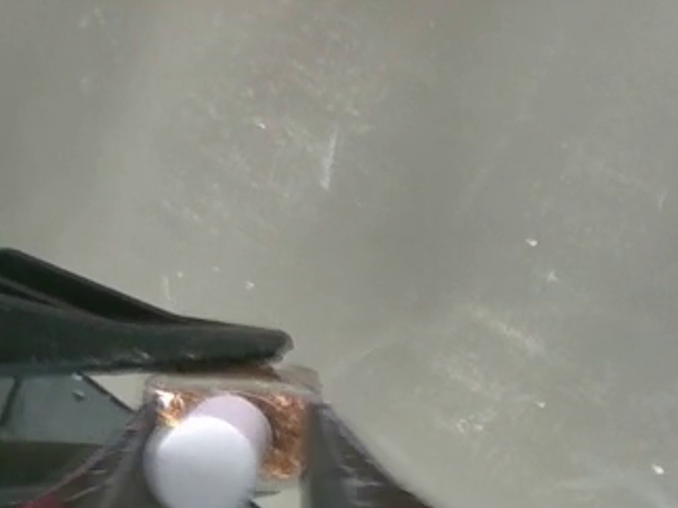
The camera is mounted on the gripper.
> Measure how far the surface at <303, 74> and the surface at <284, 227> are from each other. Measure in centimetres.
Around 7.6 cm, point to point.
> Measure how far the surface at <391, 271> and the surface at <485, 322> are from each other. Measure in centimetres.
Around 5.0 cm, point to point.
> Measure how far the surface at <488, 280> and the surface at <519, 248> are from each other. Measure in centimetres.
Around 2.0 cm, point to point.
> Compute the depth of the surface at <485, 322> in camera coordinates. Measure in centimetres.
About 38.7 cm from the camera.
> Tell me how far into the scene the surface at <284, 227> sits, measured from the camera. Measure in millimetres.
The camera is 419 mm from the surface at <284, 227>.
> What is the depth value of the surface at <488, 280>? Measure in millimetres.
Depth: 385 mm.
